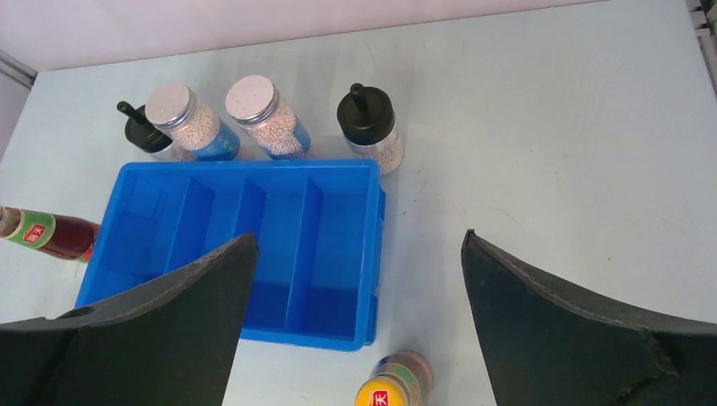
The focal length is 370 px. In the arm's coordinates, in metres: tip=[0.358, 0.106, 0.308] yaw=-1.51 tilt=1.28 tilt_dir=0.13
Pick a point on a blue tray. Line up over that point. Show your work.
Blue tray: pixel (307, 203)
Going straight down, the gripper lands at: (418, 311)
Gap right in the image: about -0.120 m
Gap up in the image: about 0.122 m
Image right, in the arm's axes = (cos(yaw), sin(yaw)) = (cos(-1.51), sin(-1.51)) = (0.061, -0.998)
Image up, in the arm's axes = (-sin(yaw), cos(yaw)) = (0.998, 0.061)
Move = gap right * image right + gap up * image up = -0.120 * (0.061, -0.998) + 0.122 * (0.998, 0.061) = (0.114, 0.127) m
Target = tip + move = (0.358, 0.106) + (0.114, 0.127) = (0.472, 0.233) m
Distance to move = sqrt(0.114^2 + 0.127^2) = 0.171 m
Already lined up (within 0.02 m)? 0.171 >= 0.02, so no
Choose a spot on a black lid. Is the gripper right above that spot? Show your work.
Black lid: pixel (364, 113)
Going straight down, the gripper lands at: (418, 311)
Gap right in the image: about -0.035 m
Gap up in the image: about 0.194 m
Image right, in the arm's axes = (cos(yaw), sin(yaw)) = (cos(-1.51), sin(-1.51)) = (0.061, -0.998)
Image up, in the arm's axes = (-sin(yaw), cos(yaw)) = (0.998, 0.061)
Move = gap right * image right + gap up * image up = -0.035 * (0.061, -0.998) + 0.194 * (0.998, 0.061) = (0.191, 0.047) m
Target = tip + move = (0.358, 0.106) + (0.191, 0.047) = (0.549, 0.153) m
Distance to move = sqrt(0.191^2 + 0.047^2) = 0.197 m
Lined up (within 0.02 m)? 0.197 >= 0.02, so no
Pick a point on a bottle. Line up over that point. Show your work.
Bottle: pixel (58, 234)
Going straight down, the gripper lands at: (418, 311)
Gap right in the image: about -0.399 m
Gap up in the image: about 0.082 m
Image right, in the arm's axes = (cos(yaw), sin(yaw)) = (cos(-1.51), sin(-1.51)) = (0.061, -0.998)
Image up, in the arm's axes = (-sin(yaw), cos(yaw)) = (0.998, 0.061)
Move = gap right * image right + gap up * image up = -0.399 * (0.061, -0.998) + 0.082 * (0.998, 0.061) = (0.057, 0.403) m
Target = tip + move = (0.358, 0.106) + (0.057, 0.403) = (0.415, 0.509) m
Distance to move = sqrt(0.057^2 + 0.403^2) = 0.407 m
Already lined up (within 0.02 m)? 0.407 >= 0.02, so no
